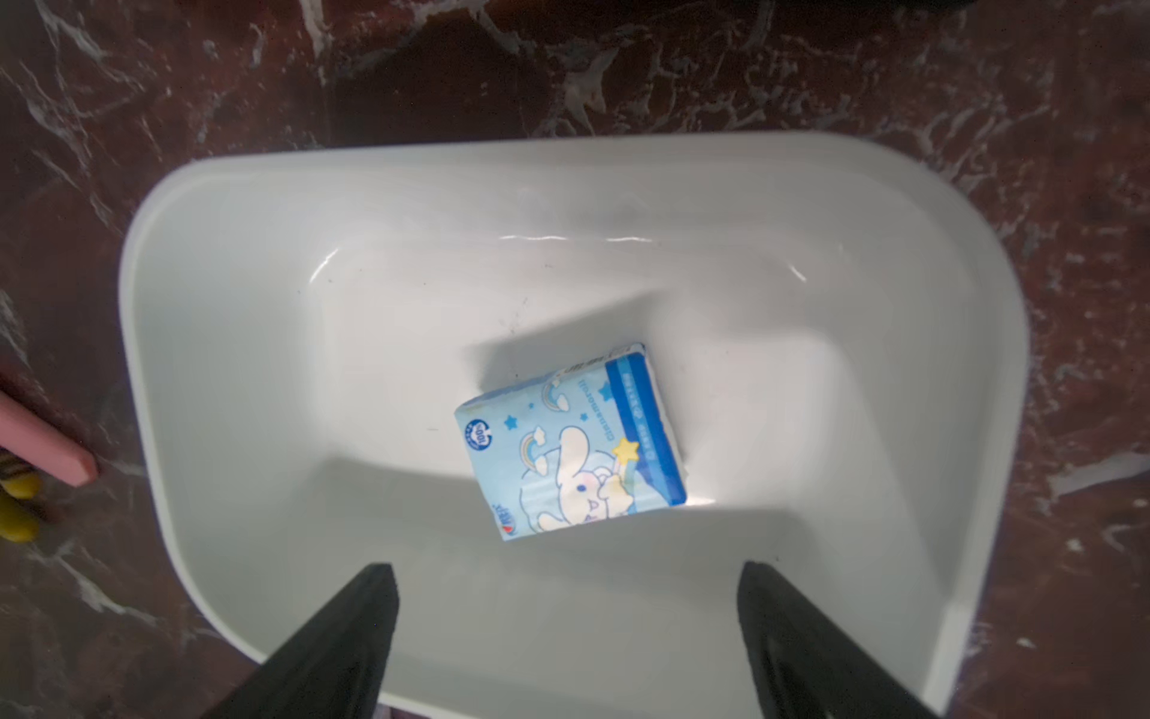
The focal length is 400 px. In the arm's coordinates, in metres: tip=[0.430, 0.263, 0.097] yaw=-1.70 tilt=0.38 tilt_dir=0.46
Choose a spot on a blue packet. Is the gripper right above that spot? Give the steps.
Blue packet: pixel (572, 441)
Where the gripper would land: (597, 488)
Error right in the picture ≈ -0.009 m
Error up in the picture ≈ 0.016 m
Picture right, in the arm's axes = (cos(yaw), sin(yaw)) = (cos(-1.70), sin(-1.70)) = (-0.129, -0.992)
Picture up, in the arm's axes = (-sin(yaw), cos(yaw)) = (0.992, -0.129)
Move = error right × picture right + error up × picture up = -0.009 × (-0.129, -0.992) + 0.016 × (0.992, -0.129) = (0.017, 0.007) m
New position = tip + move = (0.430, 0.263) + (0.017, 0.007) = (0.447, 0.270) m
Distance to move = √(0.017² + 0.007²) = 0.018 m
Lined up (within 0.02 m)? 0.018 < 0.02, so yes
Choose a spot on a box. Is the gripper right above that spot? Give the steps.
Box: pixel (248, 299)
Where the gripper would land: (597, 488)
Error right in the picture ≈ -0.152 m
Error up in the picture ≈ 0.059 m
Picture right, in the arm's axes = (cos(yaw), sin(yaw)) = (cos(-1.70), sin(-1.70)) = (-0.129, -0.992)
Picture up, in the arm's axes = (-sin(yaw), cos(yaw)) = (0.992, -0.129)
Move = error right × picture right + error up × picture up = -0.152 × (-0.129, -0.992) + 0.059 × (0.992, -0.129) = (0.078, 0.143) m
New position = tip + move = (0.430, 0.263) + (0.078, 0.143) = (0.508, 0.406) m
Distance to move = √(0.078² + 0.143²) = 0.163 m
Lined up (within 0.02 m)? 0.163 ≥ 0.02, so no
